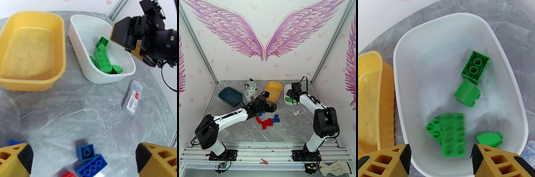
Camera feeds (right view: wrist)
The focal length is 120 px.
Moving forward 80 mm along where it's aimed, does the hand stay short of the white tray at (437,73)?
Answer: yep
